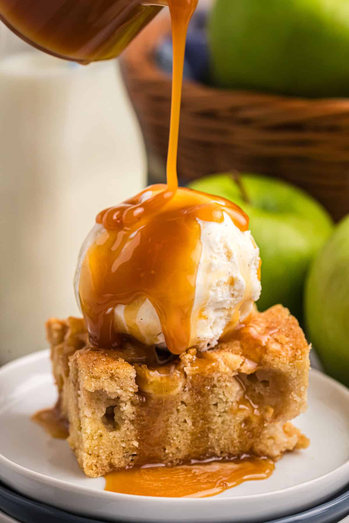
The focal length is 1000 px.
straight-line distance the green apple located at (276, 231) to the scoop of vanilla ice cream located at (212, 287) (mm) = 117
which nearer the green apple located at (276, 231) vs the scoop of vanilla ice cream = scoop of vanilla ice cream
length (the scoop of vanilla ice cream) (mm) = 55
